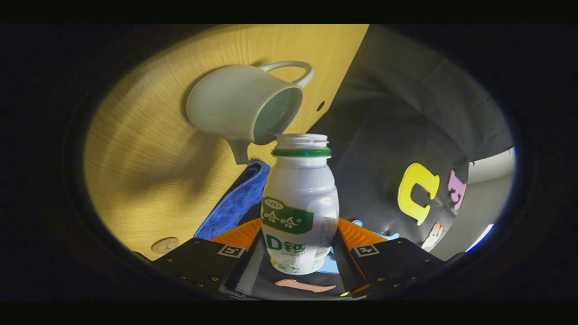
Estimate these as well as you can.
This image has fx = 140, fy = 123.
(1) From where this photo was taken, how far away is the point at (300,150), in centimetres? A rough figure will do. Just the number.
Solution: 8
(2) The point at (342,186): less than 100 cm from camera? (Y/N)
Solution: Y
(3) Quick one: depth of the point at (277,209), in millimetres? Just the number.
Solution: 88
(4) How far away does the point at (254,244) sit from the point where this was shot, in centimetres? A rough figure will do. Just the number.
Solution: 9
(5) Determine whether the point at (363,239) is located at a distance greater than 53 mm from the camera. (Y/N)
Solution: Y
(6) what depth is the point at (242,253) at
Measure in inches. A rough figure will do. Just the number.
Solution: 3
